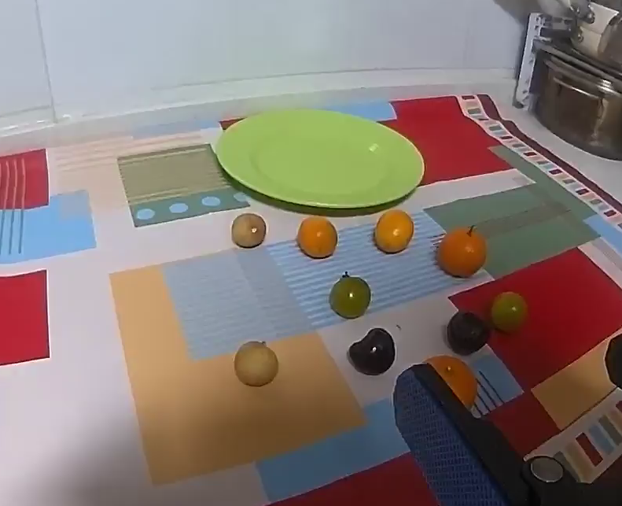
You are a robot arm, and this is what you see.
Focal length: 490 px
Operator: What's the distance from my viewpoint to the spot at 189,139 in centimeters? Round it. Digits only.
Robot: 52
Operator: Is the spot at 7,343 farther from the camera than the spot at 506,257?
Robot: nope
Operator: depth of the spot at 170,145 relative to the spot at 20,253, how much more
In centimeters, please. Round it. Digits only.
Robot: 16
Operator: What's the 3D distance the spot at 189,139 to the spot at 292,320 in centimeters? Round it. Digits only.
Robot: 29
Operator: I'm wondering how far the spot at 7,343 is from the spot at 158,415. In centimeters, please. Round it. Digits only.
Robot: 12
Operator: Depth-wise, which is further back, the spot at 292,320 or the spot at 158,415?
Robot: spot at 292,320
